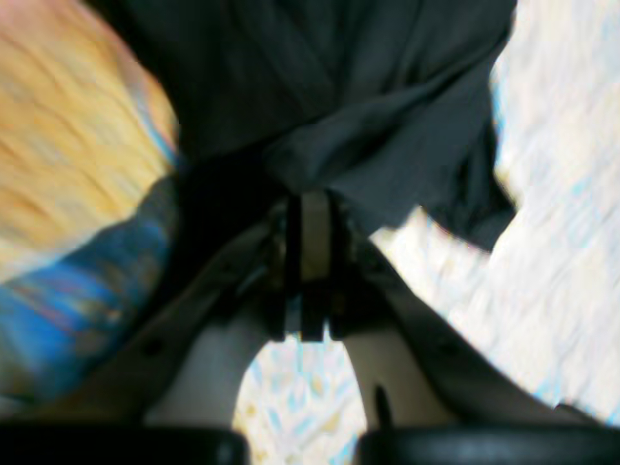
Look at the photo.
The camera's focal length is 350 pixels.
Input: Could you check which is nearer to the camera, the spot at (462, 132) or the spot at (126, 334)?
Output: The spot at (126, 334).
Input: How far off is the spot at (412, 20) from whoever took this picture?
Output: 0.290m.
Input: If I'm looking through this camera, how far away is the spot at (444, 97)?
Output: 0.311m.
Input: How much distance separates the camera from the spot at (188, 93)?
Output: 0.213m.
